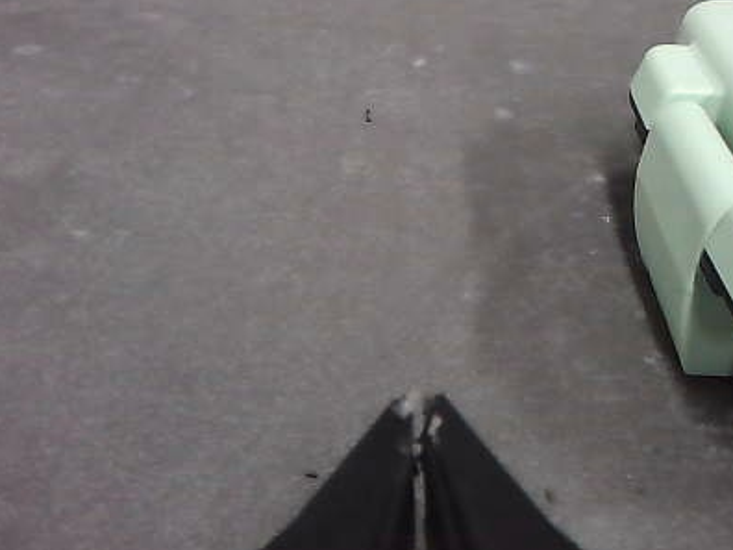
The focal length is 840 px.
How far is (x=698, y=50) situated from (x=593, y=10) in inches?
11.39

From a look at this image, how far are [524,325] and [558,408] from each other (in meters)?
0.043

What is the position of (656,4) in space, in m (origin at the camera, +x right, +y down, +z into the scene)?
(0.220, -0.206, 0.618)

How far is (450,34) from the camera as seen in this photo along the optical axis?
0.554 meters

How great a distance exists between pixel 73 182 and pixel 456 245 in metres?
0.176

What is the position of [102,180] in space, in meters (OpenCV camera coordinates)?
(-0.120, -0.044, 0.392)

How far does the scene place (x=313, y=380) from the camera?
0.292 m

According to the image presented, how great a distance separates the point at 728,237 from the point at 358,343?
5.23 inches

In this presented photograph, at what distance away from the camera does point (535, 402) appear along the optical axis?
28.6cm

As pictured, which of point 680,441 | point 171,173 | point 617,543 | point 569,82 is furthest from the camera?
point 569,82

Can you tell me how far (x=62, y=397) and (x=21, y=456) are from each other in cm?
2.5

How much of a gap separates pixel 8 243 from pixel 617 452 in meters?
0.249

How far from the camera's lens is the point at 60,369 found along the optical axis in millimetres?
294

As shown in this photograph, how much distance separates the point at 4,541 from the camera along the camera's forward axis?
0.790ft

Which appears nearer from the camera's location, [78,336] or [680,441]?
[680,441]

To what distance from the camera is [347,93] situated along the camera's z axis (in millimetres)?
477

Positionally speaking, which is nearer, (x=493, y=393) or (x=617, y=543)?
(x=617, y=543)

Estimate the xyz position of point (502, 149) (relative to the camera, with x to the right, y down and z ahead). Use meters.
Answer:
(0.070, -0.065, 0.429)

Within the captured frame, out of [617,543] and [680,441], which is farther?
[680,441]

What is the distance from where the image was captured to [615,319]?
1.055 ft

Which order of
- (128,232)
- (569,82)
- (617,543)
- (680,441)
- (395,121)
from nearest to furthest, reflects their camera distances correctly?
1. (617,543)
2. (680,441)
3. (128,232)
4. (395,121)
5. (569,82)

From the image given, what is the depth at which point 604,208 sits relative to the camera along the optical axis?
15.15 inches

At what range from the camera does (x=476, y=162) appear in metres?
0.417
